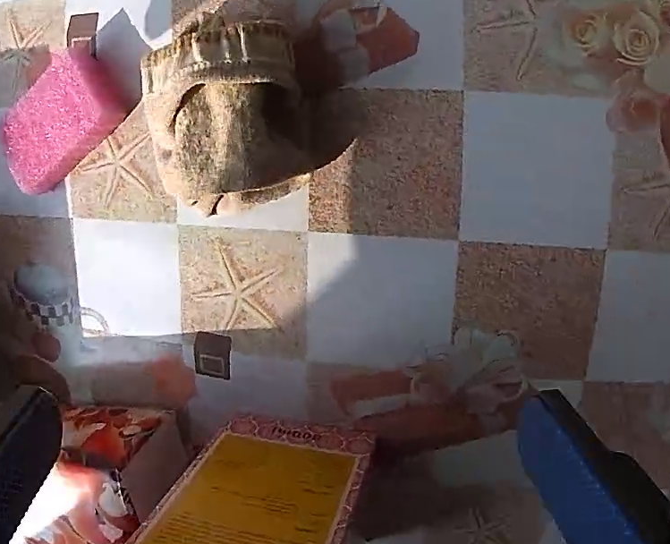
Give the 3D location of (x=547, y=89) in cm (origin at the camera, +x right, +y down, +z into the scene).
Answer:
(8.7, -7.2, 20.2)

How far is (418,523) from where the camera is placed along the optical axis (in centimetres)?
27.9

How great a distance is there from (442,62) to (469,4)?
2.7 cm

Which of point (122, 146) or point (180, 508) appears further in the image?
point (122, 146)

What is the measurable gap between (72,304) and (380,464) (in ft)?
0.63

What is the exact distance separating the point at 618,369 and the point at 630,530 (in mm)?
182

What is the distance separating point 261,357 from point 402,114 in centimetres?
13.5

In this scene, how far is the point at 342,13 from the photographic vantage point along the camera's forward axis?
212 millimetres

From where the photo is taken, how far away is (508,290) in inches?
9.11

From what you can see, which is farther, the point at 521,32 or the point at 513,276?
the point at 513,276

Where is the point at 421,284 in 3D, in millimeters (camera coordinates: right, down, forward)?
(38, 5, 240)

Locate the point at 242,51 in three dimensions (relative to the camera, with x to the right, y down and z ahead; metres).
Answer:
(-0.032, -0.078, 0.182)

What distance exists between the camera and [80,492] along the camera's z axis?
232 millimetres

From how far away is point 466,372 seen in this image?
9.72 inches

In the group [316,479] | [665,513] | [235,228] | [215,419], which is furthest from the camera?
[215,419]

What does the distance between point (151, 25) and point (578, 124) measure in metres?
0.20

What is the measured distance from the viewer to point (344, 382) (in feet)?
0.86

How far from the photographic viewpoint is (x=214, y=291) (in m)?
0.27

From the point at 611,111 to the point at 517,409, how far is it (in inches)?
5.51

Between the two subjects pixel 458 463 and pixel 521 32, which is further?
pixel 458 463

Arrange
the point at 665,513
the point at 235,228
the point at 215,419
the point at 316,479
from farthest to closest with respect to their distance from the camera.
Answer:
the point at 215,419
the point at 235,228
the point at 316,479
the point at 665,513

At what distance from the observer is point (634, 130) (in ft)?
0.65

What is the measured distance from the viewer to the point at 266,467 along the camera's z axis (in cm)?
23.4
